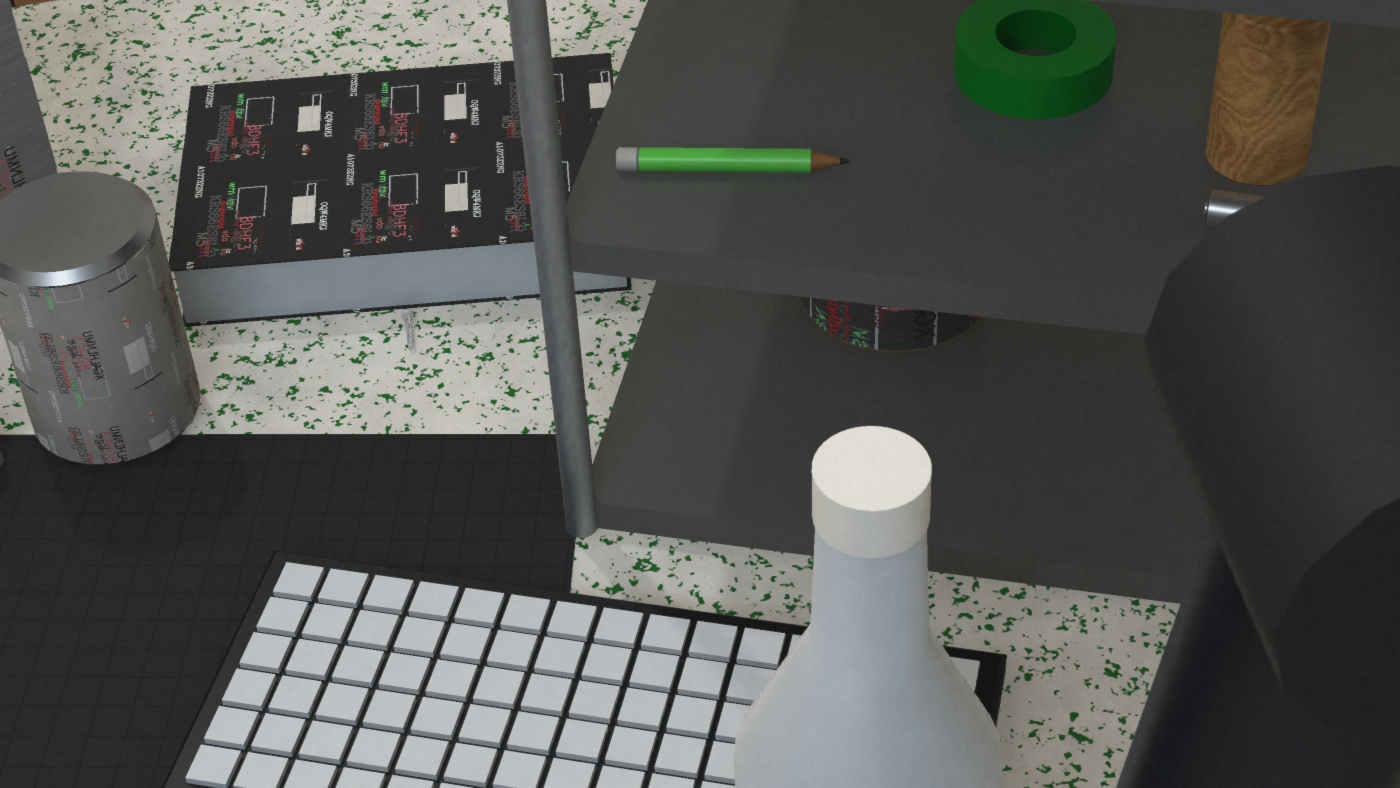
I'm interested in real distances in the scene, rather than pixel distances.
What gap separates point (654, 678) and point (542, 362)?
0.210 m

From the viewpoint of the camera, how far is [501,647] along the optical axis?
93.5cm

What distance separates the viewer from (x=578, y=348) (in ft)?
3.057

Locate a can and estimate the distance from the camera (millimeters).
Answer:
(94, 319), 982 millimeters

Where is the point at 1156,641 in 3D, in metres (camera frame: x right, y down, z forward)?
(0.180, 0.098, 0.948)

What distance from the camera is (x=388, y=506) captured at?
40.04 inches

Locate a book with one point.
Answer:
[369, 191]

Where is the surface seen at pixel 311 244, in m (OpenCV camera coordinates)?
(-0.177, -0.068, 1.094)

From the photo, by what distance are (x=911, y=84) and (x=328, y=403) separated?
30.1 centimetres

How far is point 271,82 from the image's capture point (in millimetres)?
1188

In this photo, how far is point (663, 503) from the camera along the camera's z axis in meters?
0.991

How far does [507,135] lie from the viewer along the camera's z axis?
1.148m

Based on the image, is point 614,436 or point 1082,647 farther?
point 614,436

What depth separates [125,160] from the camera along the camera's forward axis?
47.36 inches

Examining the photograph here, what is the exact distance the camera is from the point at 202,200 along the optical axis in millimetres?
1121

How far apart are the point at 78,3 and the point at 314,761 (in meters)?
0.571

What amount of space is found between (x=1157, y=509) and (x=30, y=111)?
533mm

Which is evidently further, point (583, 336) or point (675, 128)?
point (583, 336)

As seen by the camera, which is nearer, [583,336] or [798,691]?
[798,691]
